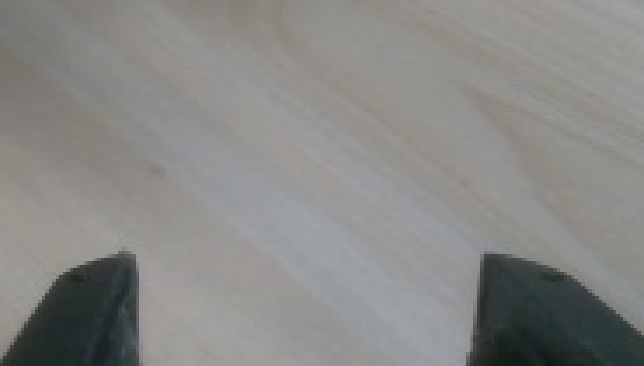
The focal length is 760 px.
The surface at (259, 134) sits 203 millimetres from the camera.
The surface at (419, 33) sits 219 millimetres from the camera.
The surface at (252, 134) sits 203 millimetres from the camera.
